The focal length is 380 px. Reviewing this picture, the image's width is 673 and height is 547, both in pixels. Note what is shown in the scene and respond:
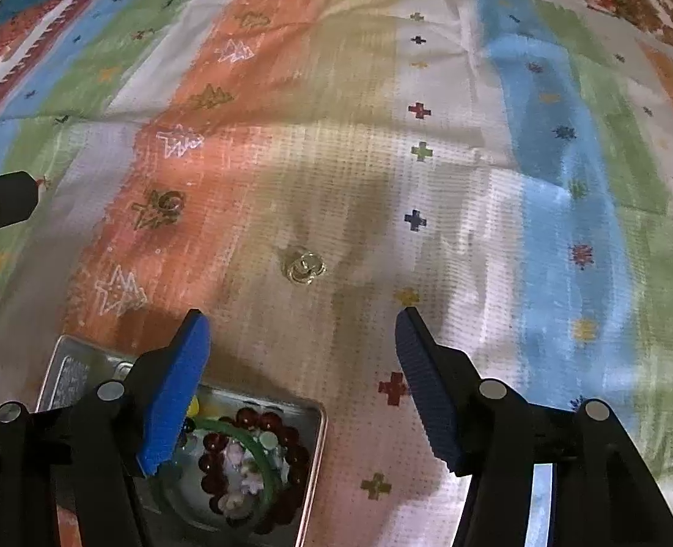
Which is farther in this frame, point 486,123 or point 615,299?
point 486,123

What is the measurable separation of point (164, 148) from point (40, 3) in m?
0.63

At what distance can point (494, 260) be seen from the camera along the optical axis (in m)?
0.24

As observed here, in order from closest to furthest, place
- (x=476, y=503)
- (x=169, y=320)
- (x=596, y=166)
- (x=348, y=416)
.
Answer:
(x=476, y=503) < (x=348, y=416) < (x=169, y=320) < (x=596, y=166)

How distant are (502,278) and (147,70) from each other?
387 millimetres

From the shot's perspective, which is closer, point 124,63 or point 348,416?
point 348,416

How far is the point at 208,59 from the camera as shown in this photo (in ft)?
1.05

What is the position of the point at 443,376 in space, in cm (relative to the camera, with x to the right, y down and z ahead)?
(2.7, 2.6, 8.9)

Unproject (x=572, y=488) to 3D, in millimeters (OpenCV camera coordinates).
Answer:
(50, 47, 58)

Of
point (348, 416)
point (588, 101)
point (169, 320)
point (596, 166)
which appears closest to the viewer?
point (348, 416)

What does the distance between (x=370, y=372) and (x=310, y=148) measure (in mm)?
168

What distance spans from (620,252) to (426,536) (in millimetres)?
255

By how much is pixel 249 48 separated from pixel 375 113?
159 millimetres

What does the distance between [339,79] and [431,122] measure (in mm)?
93

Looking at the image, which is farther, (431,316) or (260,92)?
(260,92)

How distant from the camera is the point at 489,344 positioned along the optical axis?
0.22 metres

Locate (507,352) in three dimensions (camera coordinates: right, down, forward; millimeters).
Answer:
(109, 53, 221)

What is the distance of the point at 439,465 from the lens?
7.28 inches

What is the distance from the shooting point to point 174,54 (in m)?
0.33

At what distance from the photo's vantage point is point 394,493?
17.9 cm

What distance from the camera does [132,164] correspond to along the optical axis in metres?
0.27

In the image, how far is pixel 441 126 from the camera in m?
0.29

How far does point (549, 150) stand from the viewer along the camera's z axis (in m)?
0.28
